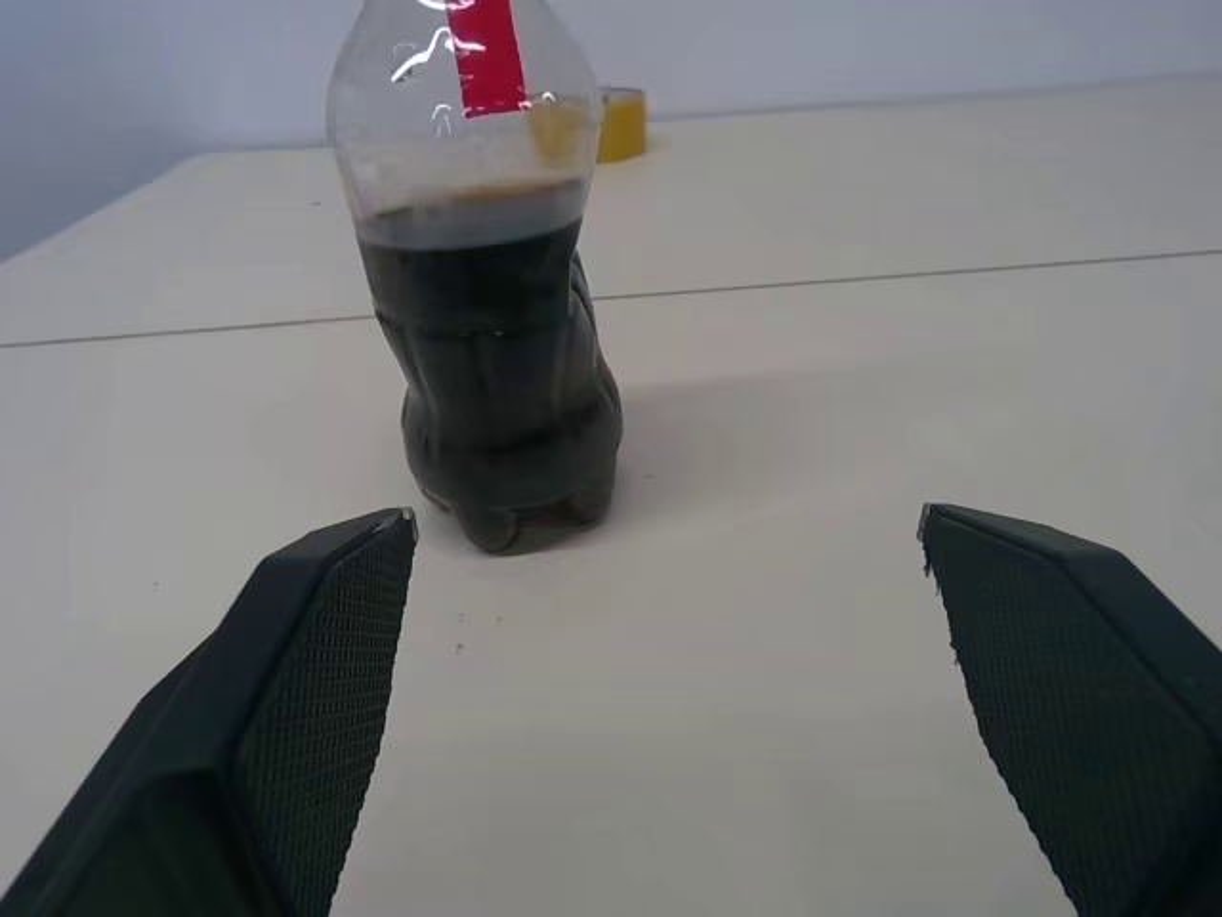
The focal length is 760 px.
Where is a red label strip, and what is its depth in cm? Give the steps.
Location: (487, 54)
Opposite edges: (457, 60), (519, 47)
Size in the image = sqrt((519 - 457)^2 + (60 - 47)^2) = 63 px
Real size ≈ 1.3 cm
Depth = focal length * real size / size in the image = 760 * 1.3 / 63 = 15.7 cm
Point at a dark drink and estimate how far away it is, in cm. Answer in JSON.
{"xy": [501, 363], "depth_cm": 16.9}
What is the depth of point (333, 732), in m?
0.072
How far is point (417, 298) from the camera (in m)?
0.161
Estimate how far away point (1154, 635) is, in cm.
6.5
